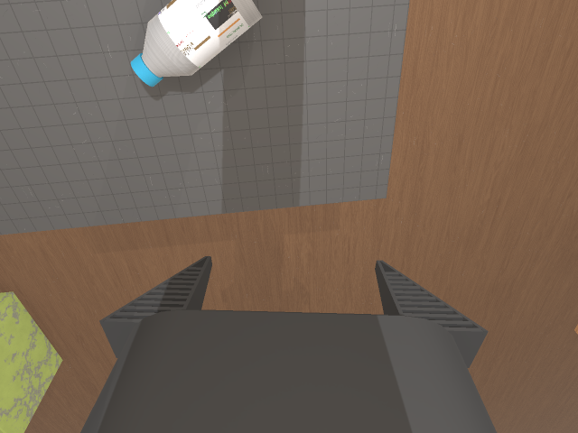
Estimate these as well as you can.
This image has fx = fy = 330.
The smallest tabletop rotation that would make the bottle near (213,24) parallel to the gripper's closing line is 35 deg.
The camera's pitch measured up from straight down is 33 deg.
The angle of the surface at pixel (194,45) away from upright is 68 deg.
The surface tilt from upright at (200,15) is 83 deg.
